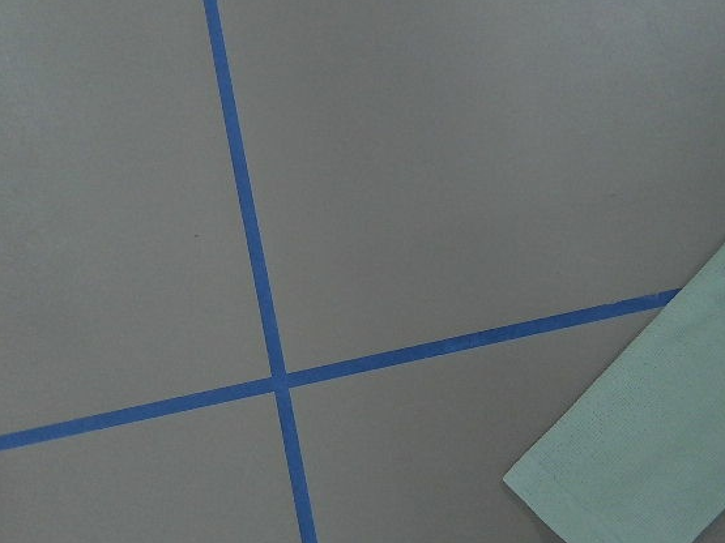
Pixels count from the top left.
Input: What's the z-distance of the spot at pixel [554, 366] from the camera (centimeters)?
Output: 41.5 centimetres
Input: For this image, determine the depth of the spot at pixel [290, 283]. (in centimeters)
Output: 42.8 centimetres
Input: what depth is the spot at pixel [523, 13] at
(in centimeters)
Output: 45.7 centimetres
Input: How much distance separates the camera from the spot at pixel [576, 368] (centimeters)?
Output: 41.4 centimetres
Input: Find the distance between the spot at pixel [720, 243] and the camera. (in centimeters)
Output: 42.6 centimetres
Input: What's the length of the vector from the spot at pixel [290, 283] to the spot at pixel [576, 368] (centimeters)?
Output: 20.6 centimetres
Input: What depth would a depth sensor at the camera report for the spot at pixel [511, 355] (centimeters)?
Output: 41.6 centimetres
